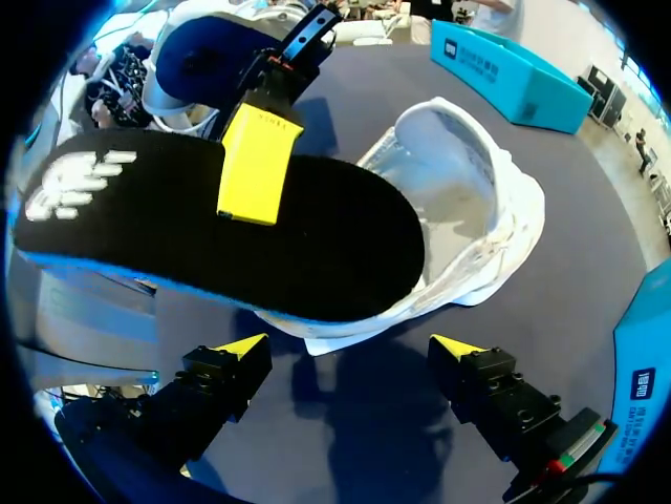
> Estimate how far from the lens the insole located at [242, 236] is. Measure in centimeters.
6.2 cm
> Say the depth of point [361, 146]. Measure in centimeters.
27.2 cm
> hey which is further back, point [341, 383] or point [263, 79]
Point [341, 383]
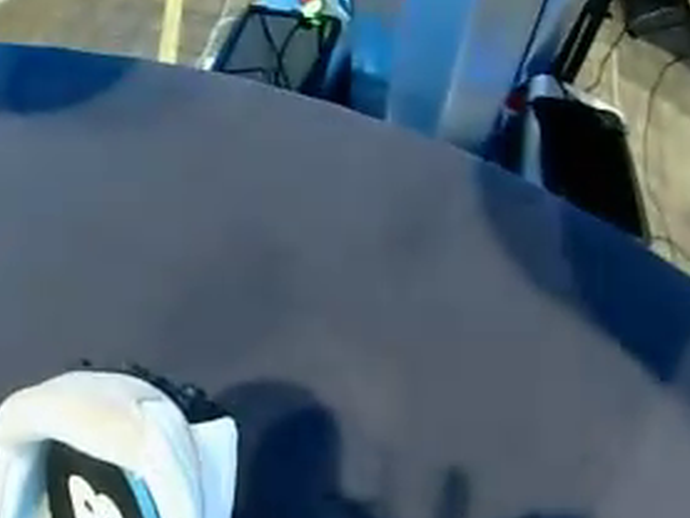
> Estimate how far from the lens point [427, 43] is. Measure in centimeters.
59.6 cm
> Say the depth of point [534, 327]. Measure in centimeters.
28.5 cm
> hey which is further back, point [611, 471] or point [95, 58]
Point [95, 58]
